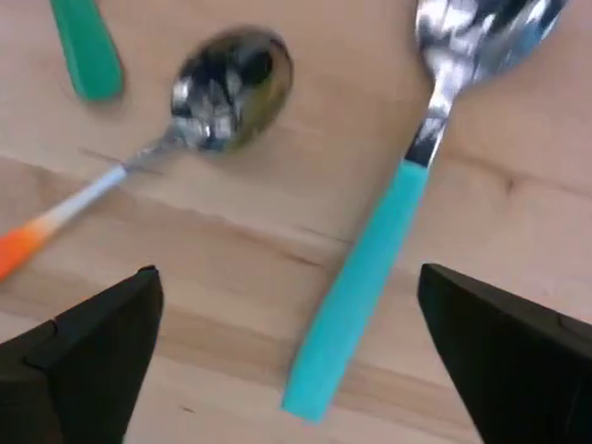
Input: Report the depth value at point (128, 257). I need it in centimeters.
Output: 16.4 centimeters
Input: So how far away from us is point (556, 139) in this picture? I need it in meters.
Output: 0.137 meters
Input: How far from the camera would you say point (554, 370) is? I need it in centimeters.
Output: 6.9 centimeters
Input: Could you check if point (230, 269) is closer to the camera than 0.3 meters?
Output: yes
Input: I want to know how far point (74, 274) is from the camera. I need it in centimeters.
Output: 16.9 centimeters
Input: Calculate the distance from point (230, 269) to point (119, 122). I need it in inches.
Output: 2.8 inches
